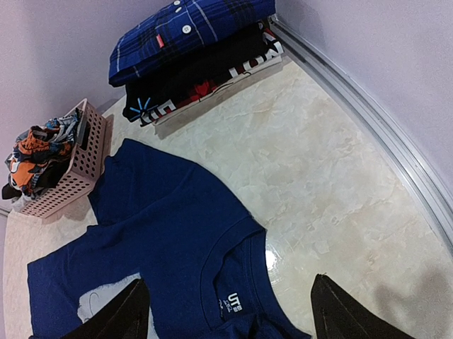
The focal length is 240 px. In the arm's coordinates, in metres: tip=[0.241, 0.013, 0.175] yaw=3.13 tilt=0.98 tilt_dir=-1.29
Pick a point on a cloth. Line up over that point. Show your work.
Cloth: pixel (175, 32)
Where the gripper would land: (295, 285)
Offset right in the picture ≈ -0.092 m
Offset up in the picture ≈ 0.321 m
Picture right, in the arm's axes = (cos(yaw), sin(yaw)) = (cos(3.13), sin(3.13)) = (-1.000, 0.012)
Picture up, in the arm's axes = (-sin(yaw), cos(yaw)) = (-0.012, -1.000)
Move = offset right × picture right + offset up × picture up = -0.092 × (-1.000, 0.012) + 0.321 × (-0.012, -1.000) = (0.088, -0.322) m
New position = tip + move = (0.241, 0.013) + (0.088, -0.322) = (0.329, -0.309) m
Length of the move = √(0.088² + (-0.322)²) = 0.334 m
Lined up before moving (within 0.02 m)? 0.334 ≥ 0.02, so no
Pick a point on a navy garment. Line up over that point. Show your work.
Navy garment: pixel (173, 227)
Where the gripper would land: (295, 285)
Offset right in the picture ≈ -0.156 m
Offset up in the picture ≈ 0.083 m
Picture right, in the arm's axes = (cos(yaw), sin(yaw)) = (cos(3.13), sin(3.13)) = (-1.000, 0.012)
Picture up, in the arm's axes = (-sin(yaw), cos(yaw)) = (-0.012, -1.000)
Move = offset right × picture right + offset up × picture up = -0.156 × (-1.000, 0.012) + 0.083 × (-0.012, -1.000) = (0.155, -0.085) m
New position = tip + move = (0.241, 0.013) + (0.155, -0.085) = (0.396, -0.072) m
Length of the move = √(0.155² + (-0.085)²) = 0.177 m
Lined up before moving (within 0.02 m)? 0.177 ≥ 0.02, so no
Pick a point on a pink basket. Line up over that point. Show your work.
Pink basket: pixel (78, 181)
Where the gripper would land: (295, 285)
Offset right in the picture ≈ -0.371 m
Offset up in the picture ≈ 0.178 m
Picture right, in the arm's axes = (cos(yaw), sin(yaw)) = (cos(3.13), sin(3.13)) = (-1.000, 0.012)
Picture up, in the arm's axes = (-sin(yaw), cos(yaw)) = (-0.012, -1.000)
Move = offset right × picture right + offset up × picture up = -0.371 × (-1.000, 0.012) + 0.178 × (-0.012, -1.000) = (0.369, -0.182) m
New position = tip + move = (0.241, 0.013) + (0.369, -0.182) = (0.610, -0.169) m
Length of the move = √(0.369² + (-0.182)²) = 0.411 m
Lined up before moving (within 0.02 m)? 0.411 ≥ 0.02, so no
